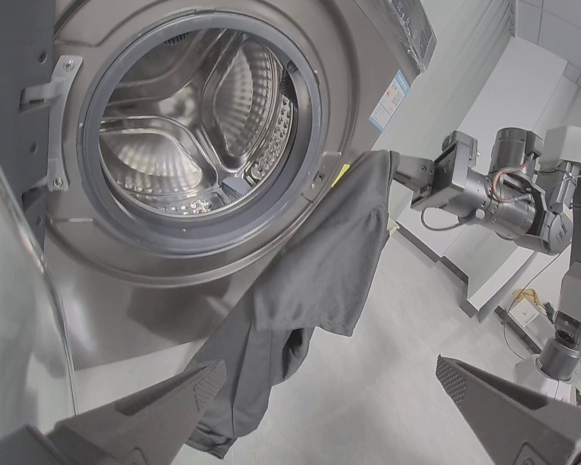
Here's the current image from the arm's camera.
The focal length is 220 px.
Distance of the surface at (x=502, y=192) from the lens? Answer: 16.6 cm from the camera.
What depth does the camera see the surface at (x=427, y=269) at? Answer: 180.9 cm.
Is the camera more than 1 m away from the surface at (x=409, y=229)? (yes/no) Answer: yes
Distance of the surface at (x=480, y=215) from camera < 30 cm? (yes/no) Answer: yes
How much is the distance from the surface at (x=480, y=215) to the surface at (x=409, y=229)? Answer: Just about 247.3 cm.
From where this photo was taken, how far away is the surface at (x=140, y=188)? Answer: 48.8 cm, roughly.
